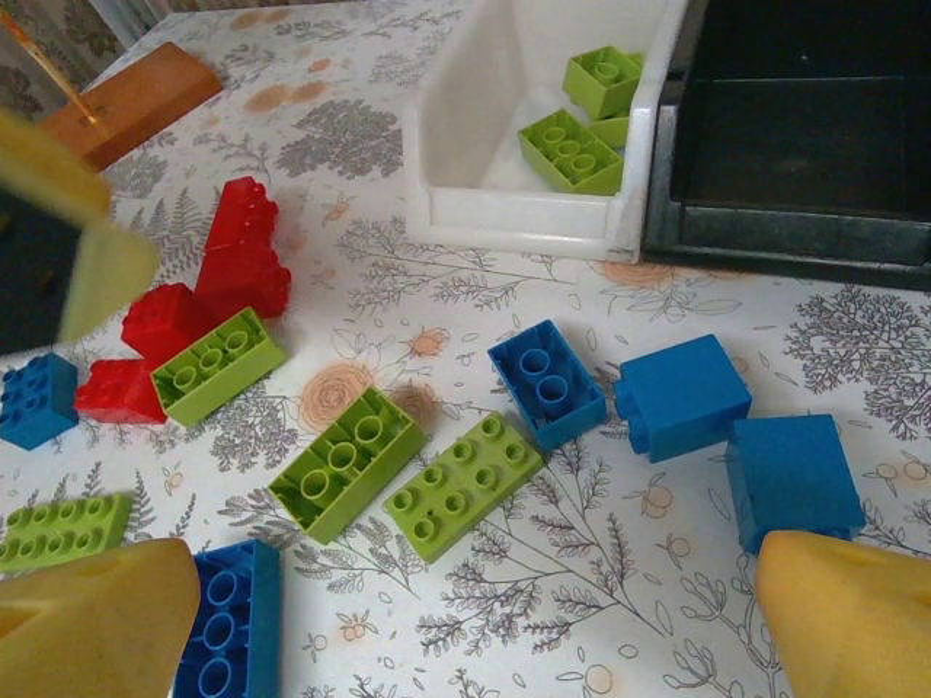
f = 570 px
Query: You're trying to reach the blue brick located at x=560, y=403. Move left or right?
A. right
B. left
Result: A
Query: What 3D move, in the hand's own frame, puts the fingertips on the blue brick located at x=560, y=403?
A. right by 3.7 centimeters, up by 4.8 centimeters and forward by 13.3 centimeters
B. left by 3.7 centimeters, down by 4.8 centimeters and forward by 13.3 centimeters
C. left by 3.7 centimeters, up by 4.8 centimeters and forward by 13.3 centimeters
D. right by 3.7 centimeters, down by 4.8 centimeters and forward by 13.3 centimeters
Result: D
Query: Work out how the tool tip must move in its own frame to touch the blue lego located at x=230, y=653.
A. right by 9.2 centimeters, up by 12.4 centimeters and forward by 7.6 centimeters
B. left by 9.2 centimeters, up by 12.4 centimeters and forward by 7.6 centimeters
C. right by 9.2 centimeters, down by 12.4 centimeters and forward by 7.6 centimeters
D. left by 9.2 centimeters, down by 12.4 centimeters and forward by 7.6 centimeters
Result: D
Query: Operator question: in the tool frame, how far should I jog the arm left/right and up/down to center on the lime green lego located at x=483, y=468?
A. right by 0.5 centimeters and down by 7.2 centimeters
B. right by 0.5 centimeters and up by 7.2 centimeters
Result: A
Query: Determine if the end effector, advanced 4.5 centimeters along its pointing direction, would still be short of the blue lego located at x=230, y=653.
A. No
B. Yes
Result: B
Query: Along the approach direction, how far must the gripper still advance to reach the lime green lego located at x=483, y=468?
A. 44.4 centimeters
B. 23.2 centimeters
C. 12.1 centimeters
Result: C
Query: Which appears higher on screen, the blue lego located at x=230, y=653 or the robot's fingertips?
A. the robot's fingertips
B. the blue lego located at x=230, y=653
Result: A
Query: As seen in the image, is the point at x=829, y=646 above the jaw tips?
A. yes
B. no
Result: B
